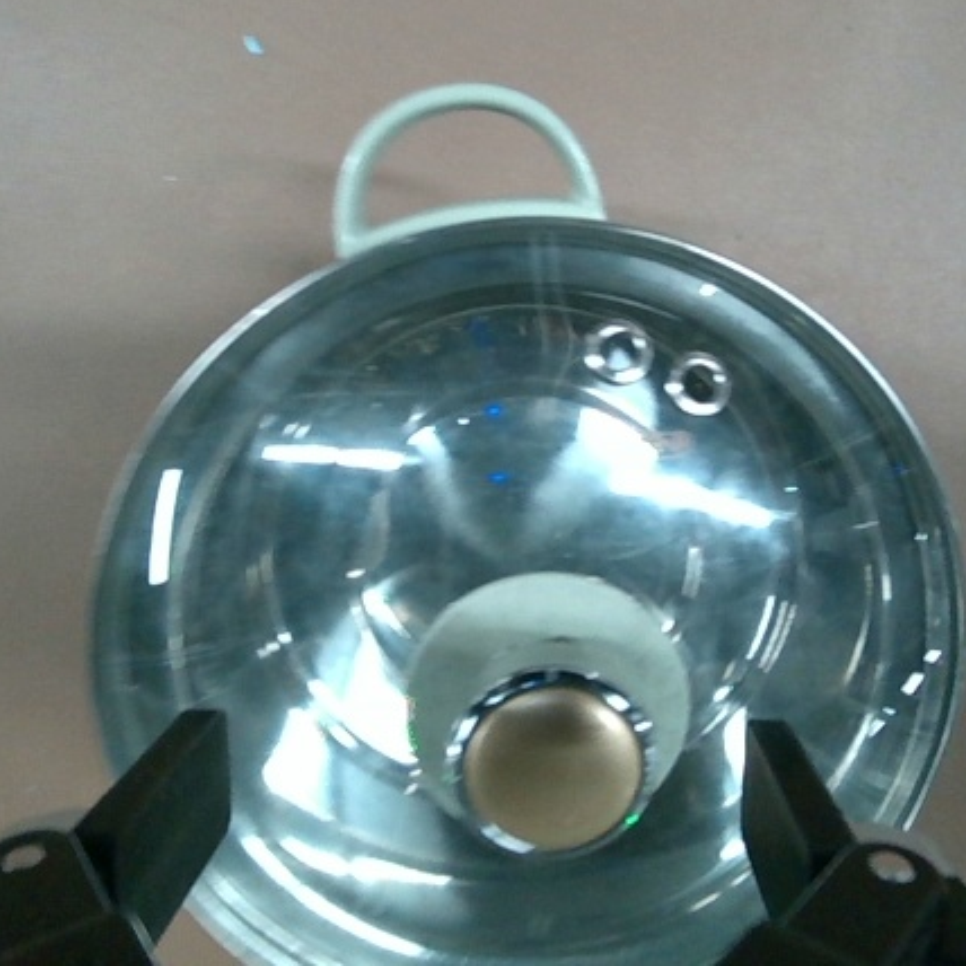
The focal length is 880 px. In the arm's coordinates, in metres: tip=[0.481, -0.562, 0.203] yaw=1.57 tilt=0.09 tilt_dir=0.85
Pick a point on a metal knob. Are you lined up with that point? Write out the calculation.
Metal knob: pixel (547, 768)
Going straight down, the gripper lands at: (486, 718)
Offset right in the picture ≈ 0.012 m
Offset up in the picture ≈ -0.012 m
Picture right, in the arm's axes = (cos(yaw), sin(yaw)) = (cos(1.57), sin(1.57)) = (0.001, 1.000)
Picture up, in the arm's axes = (-sin(yaw), cos(yaw)) = (-1.000, 0.001)
Move = offset right × picture right + offset up × picture up = 0.012 × (0.001, 1.000) + (-0.012) × (-1.000, 0.001) = (0.012, 0.012) m
Goal = tip + move = (0.481, -0.562) + (0.012, 0.012) = (0.493, -0.550) m
Distance to move = √(0.012² + 0.012²) = 0.017 m
Lined up (within 0.02 m)? 0.017 < 0.02, so yes
